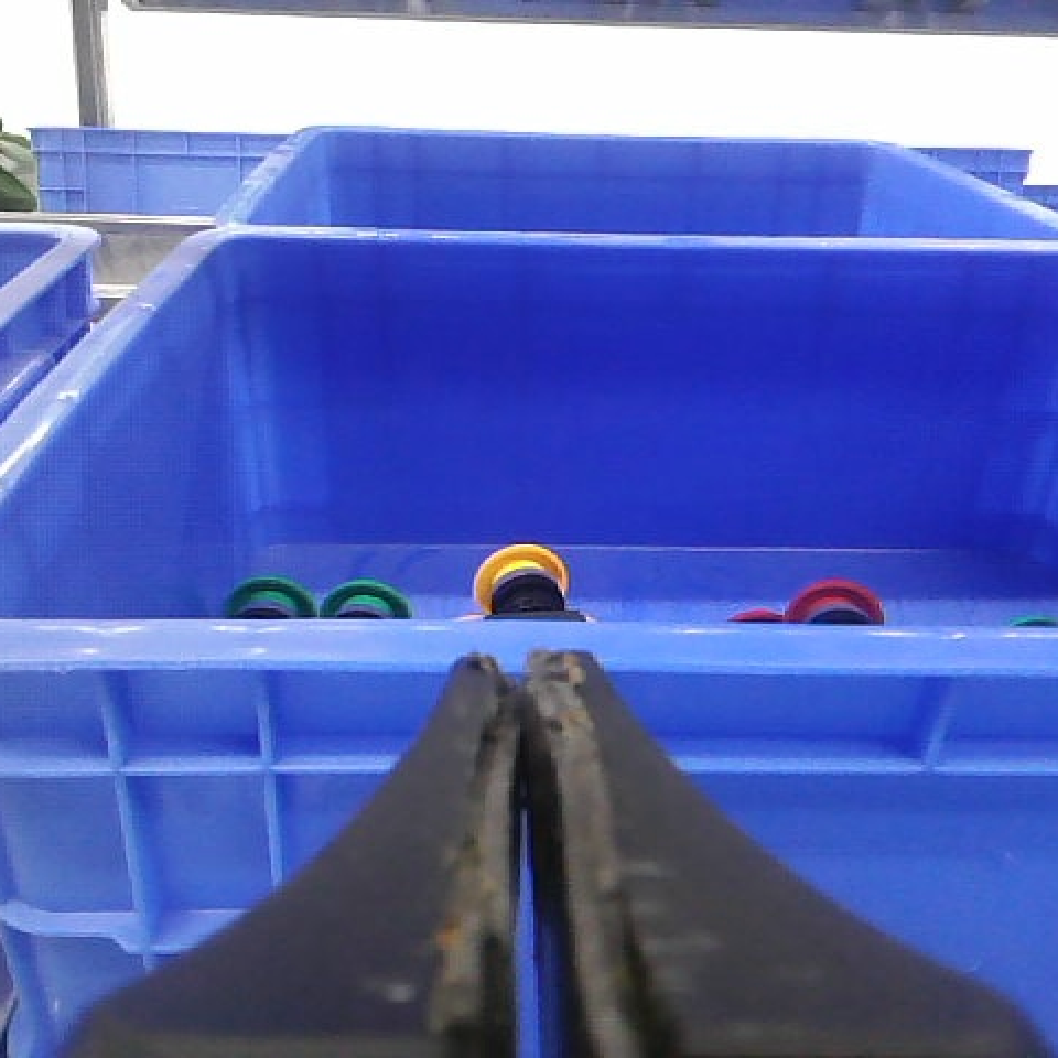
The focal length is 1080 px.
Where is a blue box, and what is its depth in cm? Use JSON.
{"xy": [336, 177], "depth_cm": 78.3}
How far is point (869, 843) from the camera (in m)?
0.23
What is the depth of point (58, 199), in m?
1.50
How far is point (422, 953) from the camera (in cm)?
6.2
